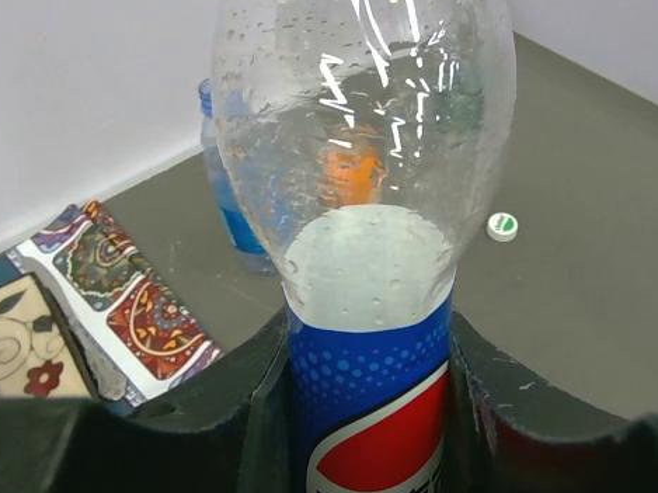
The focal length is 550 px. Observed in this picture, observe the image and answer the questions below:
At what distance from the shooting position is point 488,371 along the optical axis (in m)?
0.090

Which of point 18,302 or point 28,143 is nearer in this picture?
point 18,302

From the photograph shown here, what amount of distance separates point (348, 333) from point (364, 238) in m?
0.016

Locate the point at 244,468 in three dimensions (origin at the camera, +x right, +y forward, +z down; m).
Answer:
(-0.011, 0.071, 0.028)

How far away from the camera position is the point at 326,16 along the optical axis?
0.295ft

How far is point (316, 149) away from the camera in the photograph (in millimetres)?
92

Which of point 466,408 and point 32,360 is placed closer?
point 466,408

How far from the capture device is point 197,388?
3.36 inches

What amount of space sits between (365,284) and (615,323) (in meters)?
0.501

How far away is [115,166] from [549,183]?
535 mm

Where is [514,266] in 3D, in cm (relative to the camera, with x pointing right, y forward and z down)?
(19.4, 56.2, 2.1)

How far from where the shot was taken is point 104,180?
2.326ft

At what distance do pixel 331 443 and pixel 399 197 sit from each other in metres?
0.045

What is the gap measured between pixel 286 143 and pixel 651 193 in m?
0.638

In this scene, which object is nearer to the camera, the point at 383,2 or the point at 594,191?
the point at 383,2

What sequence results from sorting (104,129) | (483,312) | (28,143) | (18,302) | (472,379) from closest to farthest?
(472,379)
(483,312)
(18,302)
(28,143)
(104,129)

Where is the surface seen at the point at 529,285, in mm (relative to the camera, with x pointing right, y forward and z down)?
(204, 545, 40)

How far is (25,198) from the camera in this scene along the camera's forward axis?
0.665 meters

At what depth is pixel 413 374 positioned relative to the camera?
95mm

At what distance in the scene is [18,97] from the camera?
59.4cm

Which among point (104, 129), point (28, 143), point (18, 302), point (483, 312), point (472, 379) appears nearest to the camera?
point (472, 379)

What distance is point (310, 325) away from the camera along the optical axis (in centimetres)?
9.5
